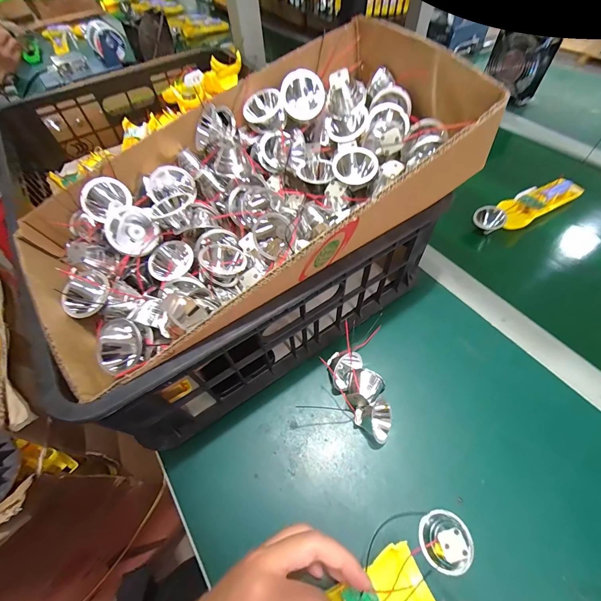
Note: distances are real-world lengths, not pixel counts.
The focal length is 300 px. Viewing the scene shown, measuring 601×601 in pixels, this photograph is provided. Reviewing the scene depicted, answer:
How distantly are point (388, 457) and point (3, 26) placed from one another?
1235 millimetres

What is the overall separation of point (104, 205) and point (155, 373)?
208mm

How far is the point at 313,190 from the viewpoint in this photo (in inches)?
12.87

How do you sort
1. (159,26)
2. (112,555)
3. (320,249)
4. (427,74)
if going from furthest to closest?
(159,26) > (112,555) > (427,74) > (320,249)

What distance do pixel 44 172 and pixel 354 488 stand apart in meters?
0.664

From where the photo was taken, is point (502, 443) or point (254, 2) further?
point (254, 2)

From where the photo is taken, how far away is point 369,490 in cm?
28.6

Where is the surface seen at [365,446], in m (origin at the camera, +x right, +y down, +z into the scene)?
(0.068, 0.151, 0.306)

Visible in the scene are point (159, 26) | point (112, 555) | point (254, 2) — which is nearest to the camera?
point (254, 2)

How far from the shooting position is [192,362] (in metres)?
0.226

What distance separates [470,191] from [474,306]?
0.621 meters

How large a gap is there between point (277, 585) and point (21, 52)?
4.269 feet

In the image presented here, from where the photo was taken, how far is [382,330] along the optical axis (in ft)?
1.229

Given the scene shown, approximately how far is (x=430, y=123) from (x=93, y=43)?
2.686 feet

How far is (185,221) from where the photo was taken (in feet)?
0.988

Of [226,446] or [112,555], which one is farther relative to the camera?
[112,555]

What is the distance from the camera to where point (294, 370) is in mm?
348

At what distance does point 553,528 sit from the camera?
10.19 inches

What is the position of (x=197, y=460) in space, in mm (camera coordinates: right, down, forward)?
(-105, 164, 307)

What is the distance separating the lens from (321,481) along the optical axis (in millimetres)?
293

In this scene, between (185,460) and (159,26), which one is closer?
(185,460)

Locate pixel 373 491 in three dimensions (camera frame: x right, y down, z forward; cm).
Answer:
(7.1, 18.5, 28.6)

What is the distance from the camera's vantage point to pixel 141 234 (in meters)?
0.314
